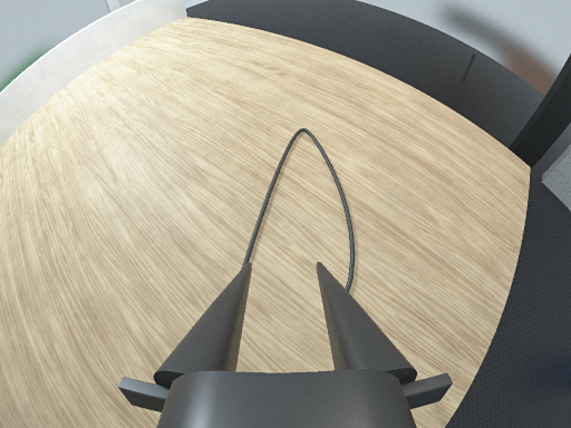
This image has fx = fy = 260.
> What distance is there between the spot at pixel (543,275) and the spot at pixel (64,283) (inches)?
Around 84.5 in.
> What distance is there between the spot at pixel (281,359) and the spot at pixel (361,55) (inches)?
Around 107.4 in.
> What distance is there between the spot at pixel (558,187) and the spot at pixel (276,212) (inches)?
Around 98.9 in.
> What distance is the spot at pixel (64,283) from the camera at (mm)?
Around 240 mm.
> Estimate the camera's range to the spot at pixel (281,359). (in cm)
Around 21.1 cm.
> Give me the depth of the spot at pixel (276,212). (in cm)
Around 28.6 cm.
